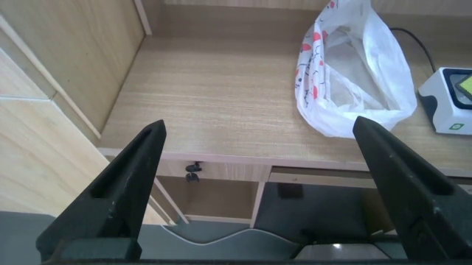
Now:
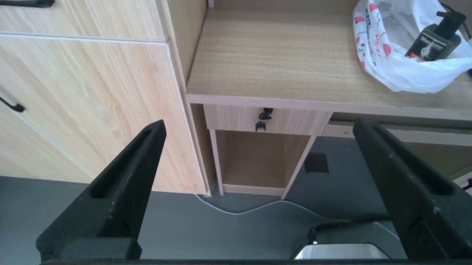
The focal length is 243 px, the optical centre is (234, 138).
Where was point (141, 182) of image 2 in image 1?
on the gripper
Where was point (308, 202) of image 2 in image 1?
[279, 231]
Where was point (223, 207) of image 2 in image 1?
[188, 237]
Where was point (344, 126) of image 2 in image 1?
[290, 174]
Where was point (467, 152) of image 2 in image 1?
hidden
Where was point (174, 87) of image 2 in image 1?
[83, 140]
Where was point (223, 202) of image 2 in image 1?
[189, 232]
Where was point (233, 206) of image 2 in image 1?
[199, 235]
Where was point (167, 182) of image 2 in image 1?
hidden
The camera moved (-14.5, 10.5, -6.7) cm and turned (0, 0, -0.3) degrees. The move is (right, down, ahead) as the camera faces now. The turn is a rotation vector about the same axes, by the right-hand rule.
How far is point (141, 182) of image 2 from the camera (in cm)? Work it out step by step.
Same point in image 1: it moves with the camera, so can't triangulate
Depth ≈ 9.9 cm
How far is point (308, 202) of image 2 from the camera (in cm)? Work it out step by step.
Same point in image 1: (279, 231)
Lens distortion: small
Corrected for the turn = (279, 231) rotated by (0, 0, 0.3) degrees = (279, 231)
Disparity in x = 279 - 308 = -29 px
Pixels from centre = 279 - 234 = 45 px
Depth = (focal length × move right - pixels from centre × move ahead) / disparity = (243 × (-14.5) - 45 × (-6.7)) / (-29) = (-3523.5 - (-301.5)) / (-29) = -3222 / (-29) = 111.1 cm
